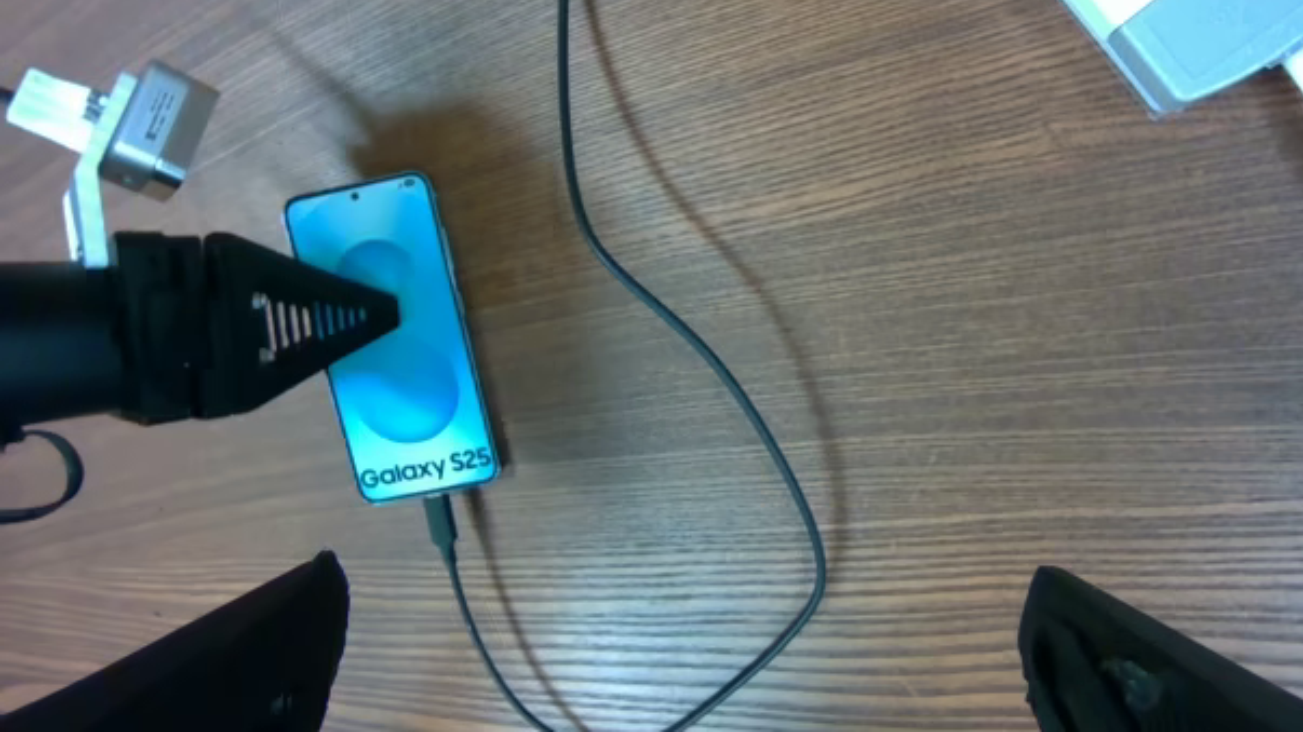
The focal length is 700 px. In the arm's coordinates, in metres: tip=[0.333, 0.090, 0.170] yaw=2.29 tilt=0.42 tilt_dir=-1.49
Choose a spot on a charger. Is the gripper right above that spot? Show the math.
Charger: pixel (1198, 20)
Spot straight below the gripper: (849, 351)
Gap right in the image ≈ 0.091 m
Gap up in the image ≈ 0.102 m
Image right, in the arm's axes = (cos(yaw), sin(yaw)) = (cos(2.29), sin(2.29)) = (-0.659, 0.752)
Image up, in the arm's axes = (-sin(yaw), cos(yaw)) = (-0.752, -0.659)
Move = gap right × image right + gap up × image up = 0.091 × (-0.659, 0.752) + 0.102 × (-0.752, -0.659) = (-0.137, 0.001) m
New position = tip + move = (0.333, 0.090) + (-0.137, 0.001) = (0.196, 0.091) m
Distance to move = √((-0.137)² + 0.001²) = 0.137 m
Lined up (within 0.02 m)? 0.137 ≥ 0.02, so no
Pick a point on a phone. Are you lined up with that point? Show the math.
Phone: pixel (368, 234)
Spot straight below the gripper: (849, 351)
Gap right in the image ≈ -0.209 m
Gap up in the image ≈ 0.041 m
Image right, in the arm's axes = (cos(yaw), sin(yaw)) = (cos(2.29), sin(2.29)) = (-0.659, 0.752)
Image up, in the arm's axes = (-sin(yaw), cos(yaw)) = (-0.752, -0.659)
Move = gap right × image right + gap up × image up = -0.209 × (-0.659, 0.752) + 0.041 × (-0.752, -0.659) = (0.107, -0.184) m
New position = tip + move = (0.333, 0.090) + (0.107, -0.184) = (0.440, -0.094) m
Distance to move = √(0.107² + (-0.184)²) = 0.213 m
Lined up (within 0.02 m)? 0.213 ≥ 0.02, so no
